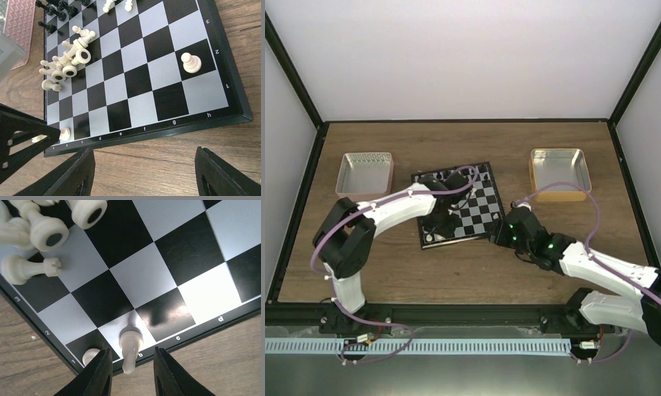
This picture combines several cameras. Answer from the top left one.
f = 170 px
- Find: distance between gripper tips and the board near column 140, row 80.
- The fingertips are 0.11 metres from the board near column 140, row 80.
